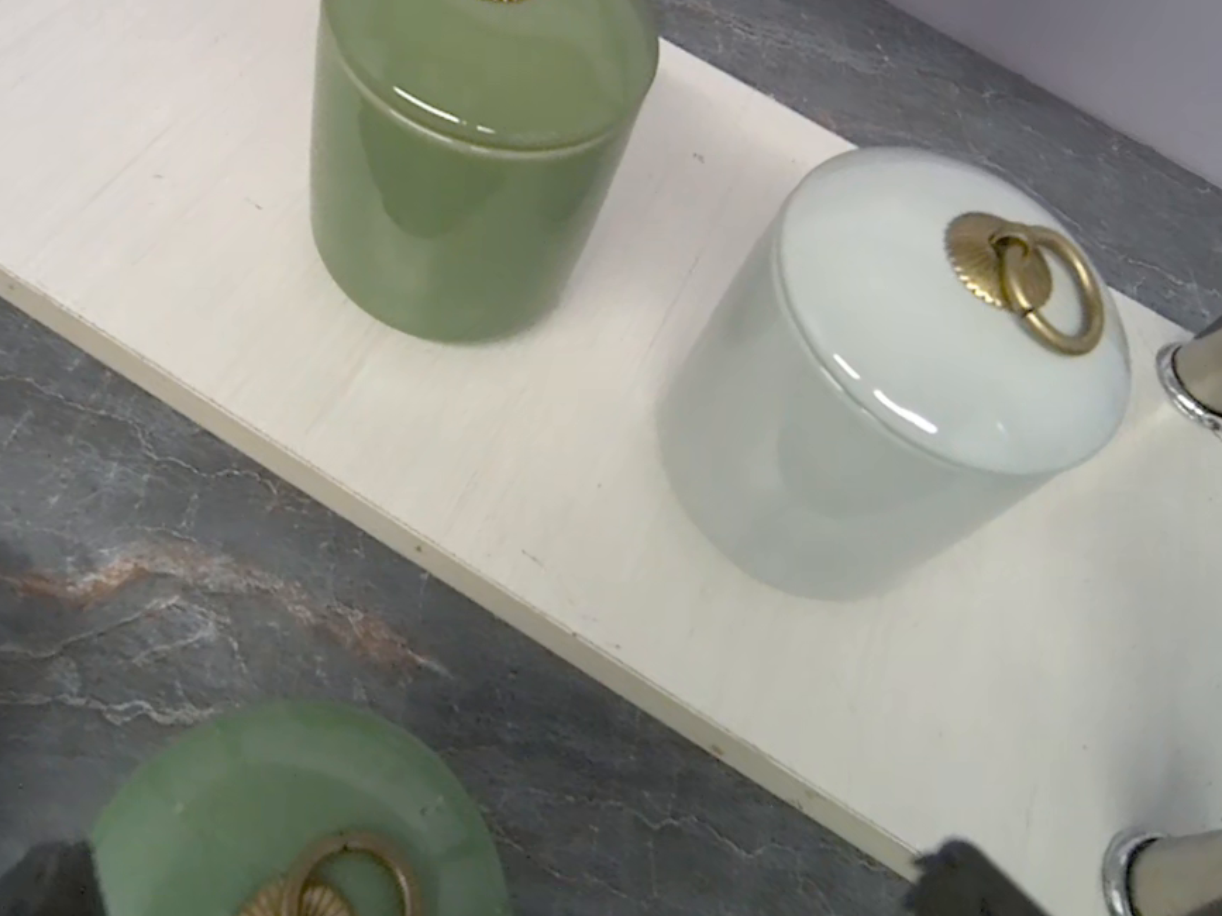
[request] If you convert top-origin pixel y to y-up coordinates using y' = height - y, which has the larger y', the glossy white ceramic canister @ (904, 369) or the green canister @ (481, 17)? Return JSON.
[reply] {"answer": "the green canister"}
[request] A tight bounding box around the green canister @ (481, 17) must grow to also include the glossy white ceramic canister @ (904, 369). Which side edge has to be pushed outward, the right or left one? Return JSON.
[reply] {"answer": "right"}
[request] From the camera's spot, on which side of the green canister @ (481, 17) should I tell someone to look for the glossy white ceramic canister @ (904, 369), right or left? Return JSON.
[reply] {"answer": "right"}
